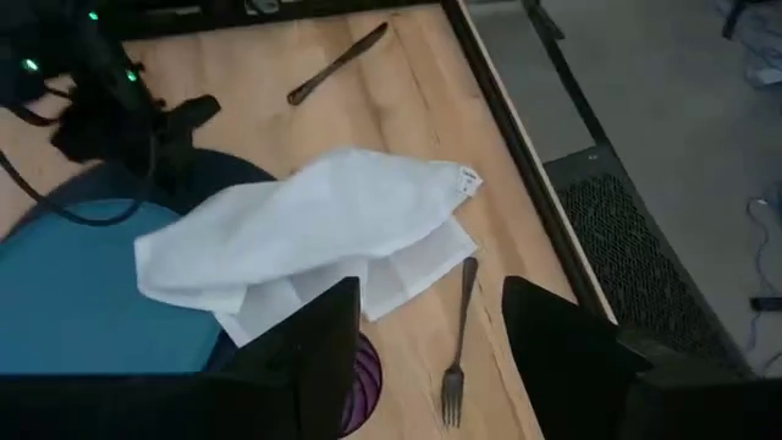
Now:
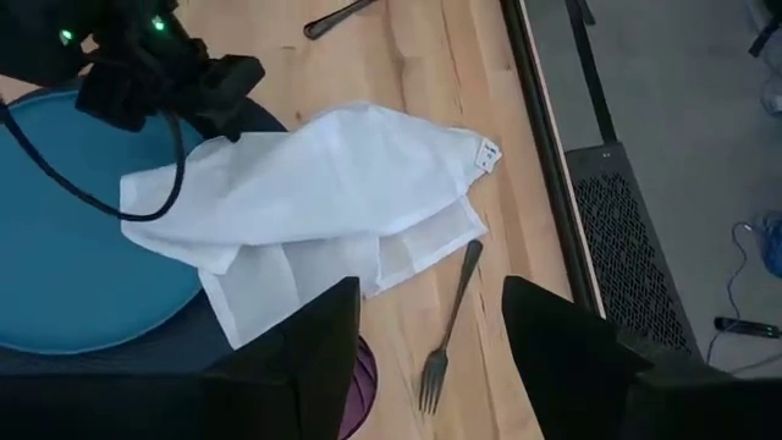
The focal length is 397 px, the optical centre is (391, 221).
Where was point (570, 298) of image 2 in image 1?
[572, 299]
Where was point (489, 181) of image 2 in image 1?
[474, 201]
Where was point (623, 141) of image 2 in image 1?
[616, 141]
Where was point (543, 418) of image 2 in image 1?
on the gripper
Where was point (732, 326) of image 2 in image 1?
[770, 305]
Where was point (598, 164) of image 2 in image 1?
[586, 167]
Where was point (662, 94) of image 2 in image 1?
[645, 90]
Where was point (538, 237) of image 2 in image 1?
[530, 245]
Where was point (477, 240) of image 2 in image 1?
[471, 257]
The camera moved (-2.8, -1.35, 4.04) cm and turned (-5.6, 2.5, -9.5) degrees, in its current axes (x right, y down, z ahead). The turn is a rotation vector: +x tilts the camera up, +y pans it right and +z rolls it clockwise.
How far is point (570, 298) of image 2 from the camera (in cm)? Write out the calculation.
In image 1: (572, 299)
Lens distortion: small
With the camera's turn undone = (572, 299) rotated by (5.6, -2.5, 9.5) degrees = (537, 285)
Shift in x = 537 - 570 = -33 px
Pixels from centre = 537 - 391 = 146 px
Depth = (focal length · move right - pixels from centre · move ahead) / shift = (397 · (-2.8) - 146 · 4.04) / (-33) = (-1111.6 - 589.84) / (-33) = -1701.44 / (-33) = 51.6 cm
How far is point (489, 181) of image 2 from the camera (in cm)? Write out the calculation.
In image 1: (474, 201)
Lens distortion: small
With the camera's turn undone = (474, 201) rotated by (5.6, -2.5, 9.5) degrees = (462, 175)
Shift in x = 462 - 489 = -27 px
Pixels from centre = 462 - 391 = 71 px
Depth = (focal length · move right - pixels from centre · move ahead) / shift = (397 · (-2.8) - 71 · 4.04) / (-27) = (-1111.6 - 286.84) / (-27) = -1398.44 / (-27) = 51.8 cm
